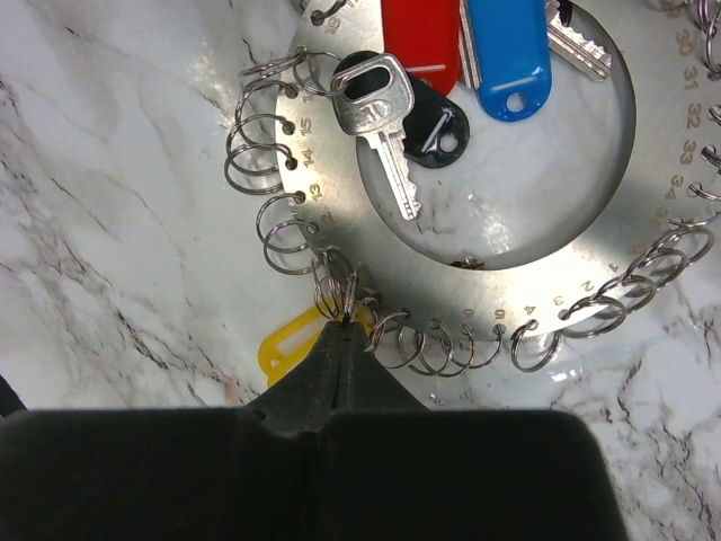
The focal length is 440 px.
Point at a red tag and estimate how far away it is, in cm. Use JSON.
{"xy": [421, 28], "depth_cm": 13.3}
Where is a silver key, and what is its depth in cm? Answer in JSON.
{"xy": [372, 117], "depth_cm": 14.0}
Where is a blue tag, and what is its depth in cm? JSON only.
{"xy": [509, 27], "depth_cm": 13.1}
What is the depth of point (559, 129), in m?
0.145
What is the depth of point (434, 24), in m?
0.132
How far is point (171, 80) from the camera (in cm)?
15.0
